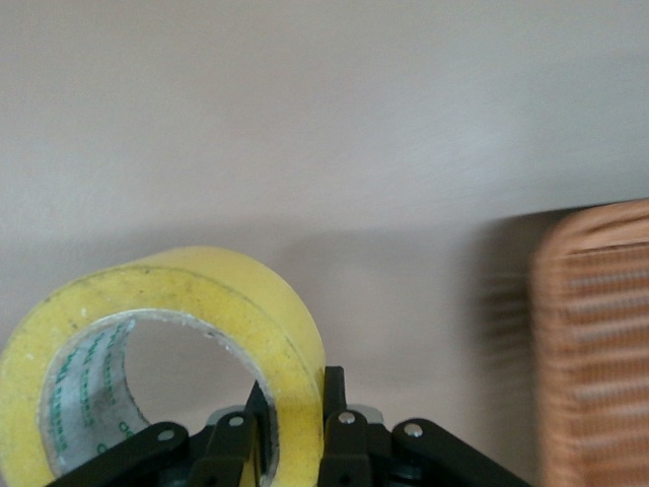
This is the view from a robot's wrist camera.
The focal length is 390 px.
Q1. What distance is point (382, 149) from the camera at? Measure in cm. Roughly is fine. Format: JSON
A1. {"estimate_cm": 26}

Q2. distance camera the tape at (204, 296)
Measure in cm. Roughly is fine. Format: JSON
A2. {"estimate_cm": 11}

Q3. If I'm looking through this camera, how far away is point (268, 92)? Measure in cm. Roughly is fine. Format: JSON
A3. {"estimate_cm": 25}

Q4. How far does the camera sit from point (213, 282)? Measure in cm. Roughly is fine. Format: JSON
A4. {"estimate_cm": 11}

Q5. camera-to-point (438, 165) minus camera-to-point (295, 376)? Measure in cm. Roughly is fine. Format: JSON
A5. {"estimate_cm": 14}

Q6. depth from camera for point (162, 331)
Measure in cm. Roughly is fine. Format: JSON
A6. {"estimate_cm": 26}

